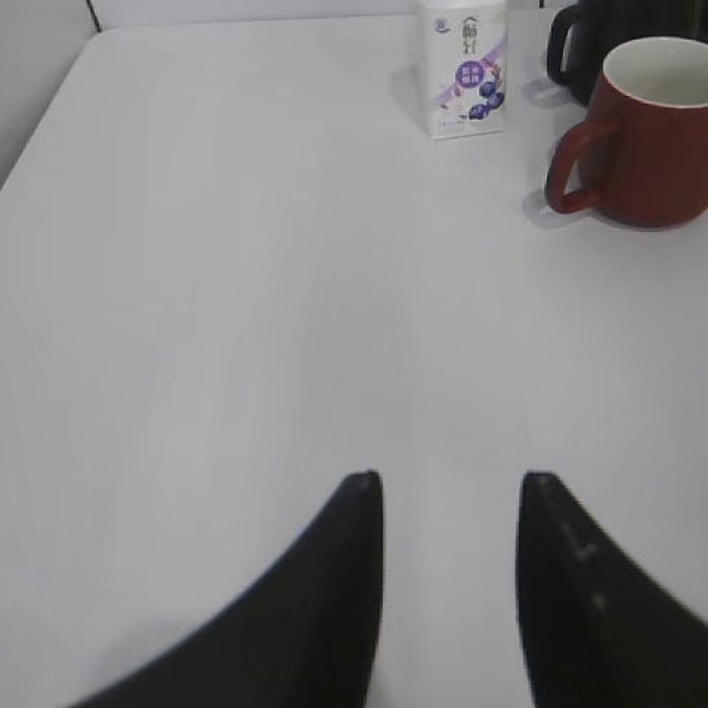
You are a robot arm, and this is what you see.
1. Work out how much the end effector should move sideways and vertically to point at the red cup located at x=654, y=147. Answer in a sentence.
Lining the jaws up with the red cup located at x=654, y=147 requires a translation of 0.117 m to the right and 0.025 m up.
2. What do the fingertips have to move, sideways, up/down and forward/back, to reach the handle located at x=574, y=144? Answer in a sentence.
The TCP reaches the handle located at x=574, y=144 after a tool-frame translation of 0.074 m to the right, 0.026 m up and 0.318 m forward.
3. Compute the distance along the gripper's forward axis from the finger tips to the red cup located at x=654, y=147. Answer in a sentence.
Counting only the direction the gripper points, the red cup located at x=654, y=147 is ahead of the jaw tips by 0.311 m.
